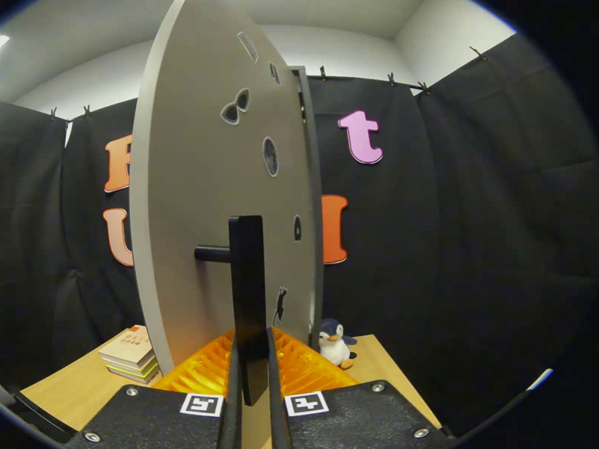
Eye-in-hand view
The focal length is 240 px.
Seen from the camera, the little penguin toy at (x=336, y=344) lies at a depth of 62.0 cm.
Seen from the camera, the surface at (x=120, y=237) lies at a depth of 84.4 cm.
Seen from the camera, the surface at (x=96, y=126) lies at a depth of 83.1 cm.
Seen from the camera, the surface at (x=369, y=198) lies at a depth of 91.2 cm.
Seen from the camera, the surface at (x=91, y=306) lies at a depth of 79.8 cm.
